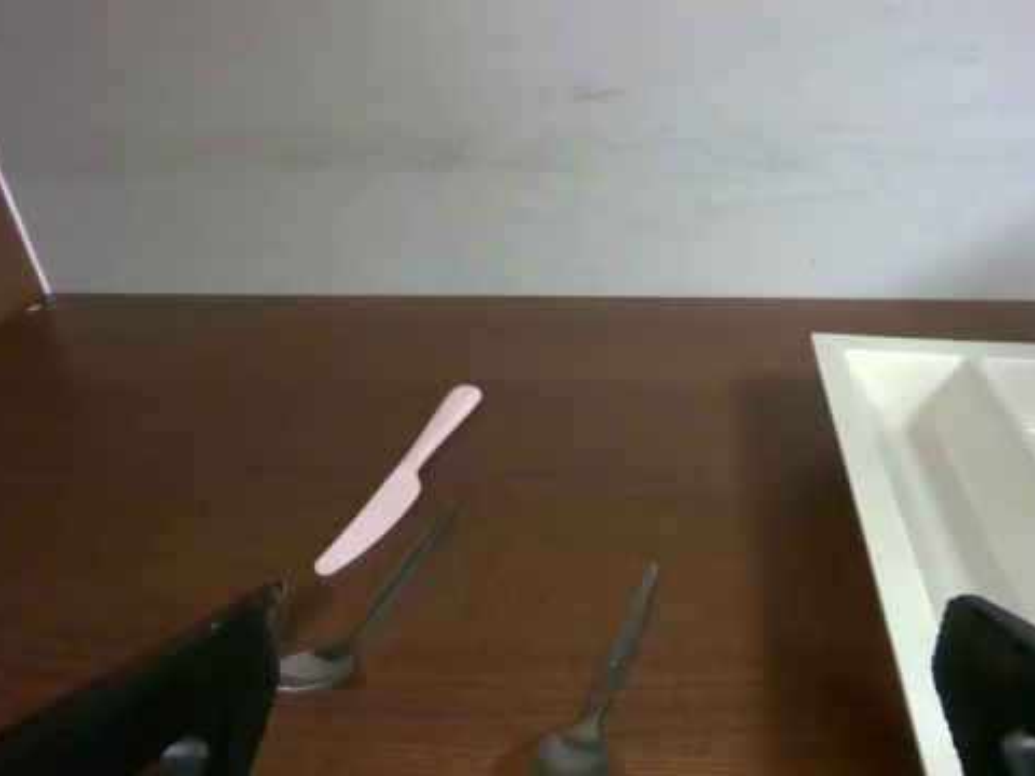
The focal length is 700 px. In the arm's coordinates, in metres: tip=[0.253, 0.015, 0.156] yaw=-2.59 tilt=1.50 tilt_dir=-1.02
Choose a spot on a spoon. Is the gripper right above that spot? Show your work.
Spoon: at (581, 740)
Spot straight below the gripper: below the picture
Error right in the picture ≈ -0.011 m
Error up in the picture ≈ 0.094 m
Picture right, in the arm's axes = (cos(yaw), sin(yaw)) = (cos(-2.59), sin(-2.59)) = (-0.852, -0.524)
Picture up, in the arm's axes = (-sin(yaw), cos(yaw)) = (0.524, -0.852)
Move = error right · picture right + error up · picture up = -0.011 · (-0.852, -0.524) + 0.094 · (0.524, -0.852) = (0.059, -0.074) m
New position = tip + move = (0.253, 0.015) + (0.059, -0.074) = (0.312, -0.059) m
Distance to move = √(0.059² + (-0.074)²) = 0.095 m
Lined up (within 0.02 m)? 0.095 ≥ 0.02, so no
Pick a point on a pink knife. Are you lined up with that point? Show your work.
Pink knife: at (399, 492)
Spot straight below the gripper: below the picture
Error right in the picture ≈ -0.116 m
Error up in the picture ≈ 0.236 m
Picture right, in the arm's axes = (cos(yaw), sin(yaw)) = (cos(-2.59), sin(-2.59)) = (-0.852, -0.524)
Picture up, in the arm's axes = (-sin(yaw), cos(yaw)) = (0.524, -0.852)
Move = error right · picture right + error up · picture up = -0.116 · (-0.852, -0.524) + 0.236 · (0.524, -0.852) = (0.222, -0.140) m
New position = tip + move = (0.253, 0.015) + (0.222, -0.140) = (0.475, -0.125) m
Distance to move = √(0.222² + (-0.140)²) = 0.262 m
Lined up (within 0.02 m)? 0.262 ≥ 0.02, so no
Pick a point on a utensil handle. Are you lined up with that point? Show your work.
Utensil handle: at (462, 399)
Spot straight below the gripper: below the picture
Error right in the picture ≈ -0.099 m
Error up in the picture ≈ 0.327 m
Picture right, in the arm's axes = (cos(yaw), sin(yaw)) = (cos(-2.59), sin(-2.59)) = (-0.852, -0.524)
Picture up, in the arm's axes = (-sin(yaw), cos(yaw)) = (0.524, -0.852)
Move = error right · picture right + error up · picture up = -0.099 · (-0.852, -0.524) + 0.327 · (0.524, -0.852) = (0.256, -0.227) m
New position = tip + move = (0.253, 0.015) + (0.256, -0.227) = (0.509, -0.212) m
Distance to move = √(0.256² + (-0.227)²) = 0.342 m
Lined up (within 0.02 m)? 0.342 ≥ 0.02, so no
